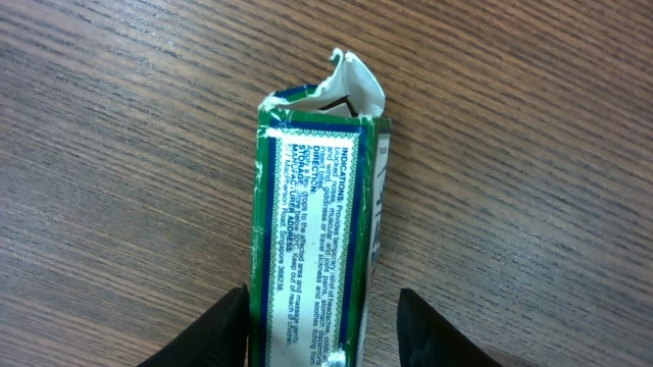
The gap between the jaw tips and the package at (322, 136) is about 0.052 meters.
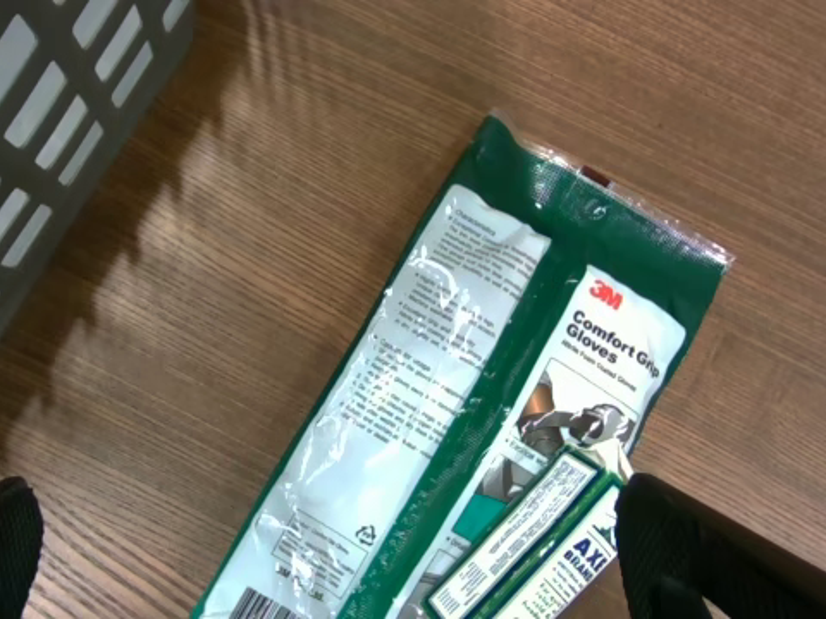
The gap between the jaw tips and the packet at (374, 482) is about 0.142 meters.
